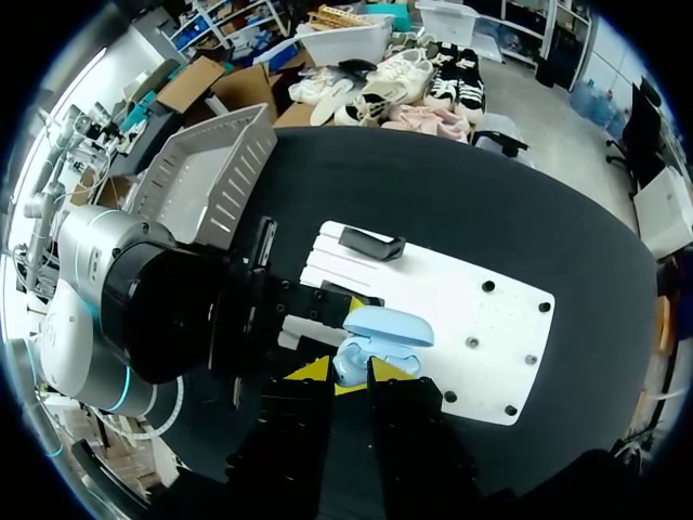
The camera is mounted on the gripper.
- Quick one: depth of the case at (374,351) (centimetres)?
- I'd say 10.6 cm.
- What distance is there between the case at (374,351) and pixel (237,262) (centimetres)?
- Around 10.1 cm.
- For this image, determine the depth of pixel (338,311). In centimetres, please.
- About 12.8 cm.
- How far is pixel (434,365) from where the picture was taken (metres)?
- Close to 0.207 m.
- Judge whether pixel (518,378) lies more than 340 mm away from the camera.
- no
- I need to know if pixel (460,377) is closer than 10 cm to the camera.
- no
